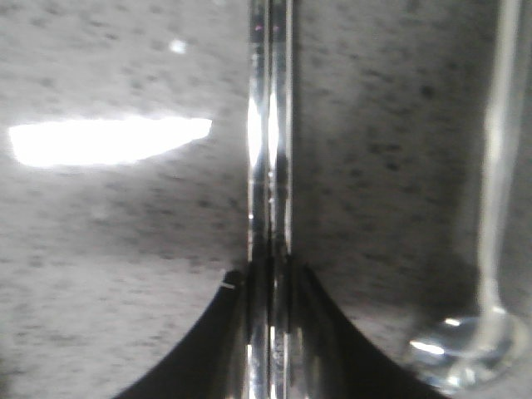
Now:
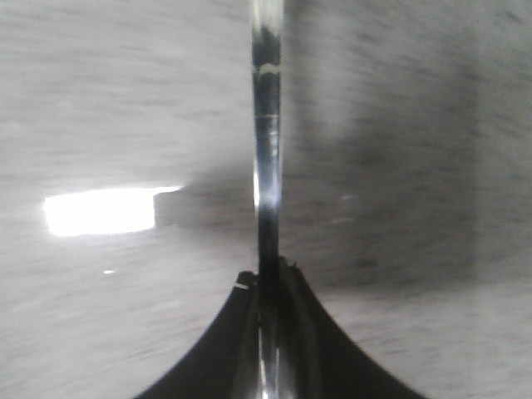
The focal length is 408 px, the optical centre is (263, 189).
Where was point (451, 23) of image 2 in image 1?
out of view
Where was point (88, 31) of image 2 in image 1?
out of view
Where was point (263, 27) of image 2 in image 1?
out of view
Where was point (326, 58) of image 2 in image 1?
out of view
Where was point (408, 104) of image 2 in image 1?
out of view
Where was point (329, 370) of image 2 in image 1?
on the gripper
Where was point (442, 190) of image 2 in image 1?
out of view
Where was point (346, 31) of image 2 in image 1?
out of view
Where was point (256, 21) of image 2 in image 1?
out of view
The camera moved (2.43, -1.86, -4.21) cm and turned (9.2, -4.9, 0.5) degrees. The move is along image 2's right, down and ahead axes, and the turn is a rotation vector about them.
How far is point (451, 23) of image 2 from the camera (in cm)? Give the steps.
In image 1: out of view, so can't triangulate
Estimated depth ≈ 13.1 cm
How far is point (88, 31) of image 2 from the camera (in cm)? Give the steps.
In image 1: out of view, so can't triangulate
Estimated depth ≈ 13.9 cm
